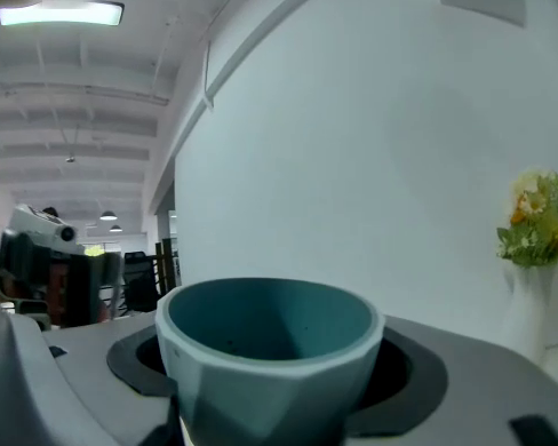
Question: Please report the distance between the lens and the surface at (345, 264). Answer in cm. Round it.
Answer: 44 centimeters

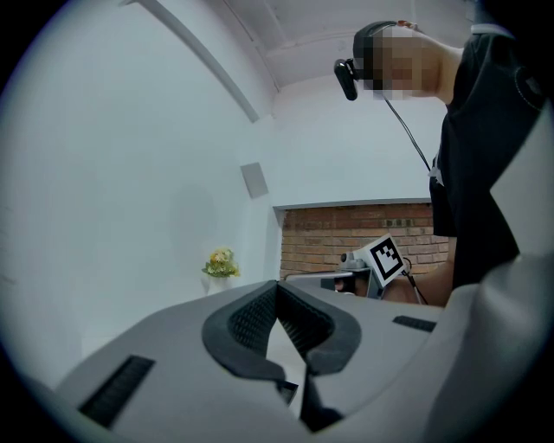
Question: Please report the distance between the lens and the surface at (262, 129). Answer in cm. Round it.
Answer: 81 centimeters

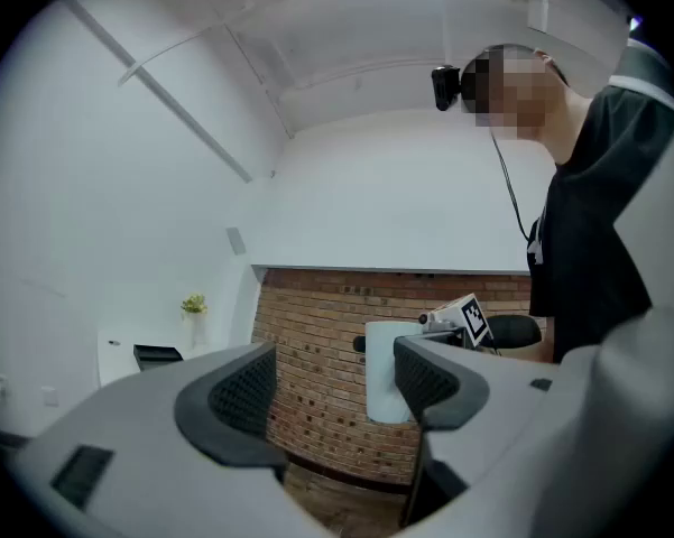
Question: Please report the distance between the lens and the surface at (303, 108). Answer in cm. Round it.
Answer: 135 centimeters

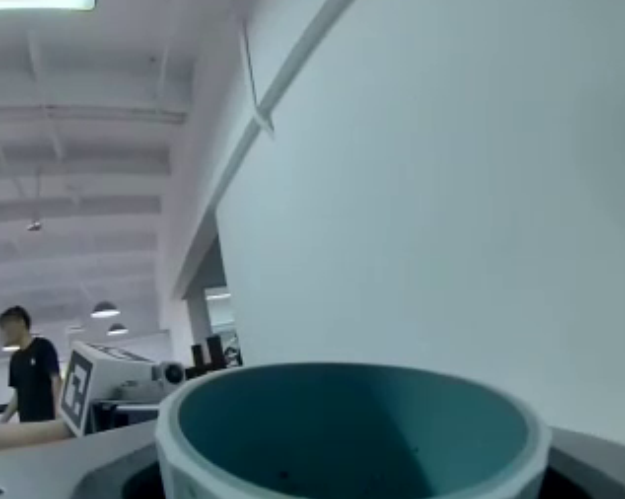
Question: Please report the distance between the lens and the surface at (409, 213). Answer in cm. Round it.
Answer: 70 centimeters

